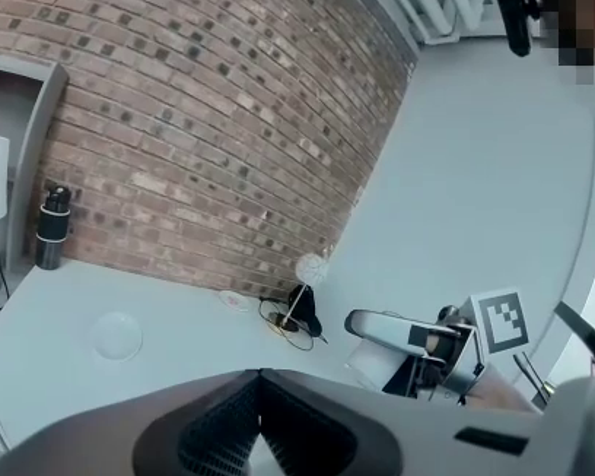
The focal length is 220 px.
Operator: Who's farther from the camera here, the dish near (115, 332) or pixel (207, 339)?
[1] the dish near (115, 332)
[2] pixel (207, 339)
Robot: 2
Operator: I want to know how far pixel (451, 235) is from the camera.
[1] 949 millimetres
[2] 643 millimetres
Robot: 1
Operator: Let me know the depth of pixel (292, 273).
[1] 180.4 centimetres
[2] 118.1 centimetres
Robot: 2
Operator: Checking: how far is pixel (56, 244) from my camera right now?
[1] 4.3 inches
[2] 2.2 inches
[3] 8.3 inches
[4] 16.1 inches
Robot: 4
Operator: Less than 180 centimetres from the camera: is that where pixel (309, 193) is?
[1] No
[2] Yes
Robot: 2
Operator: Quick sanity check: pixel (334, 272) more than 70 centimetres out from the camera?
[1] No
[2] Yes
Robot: 2
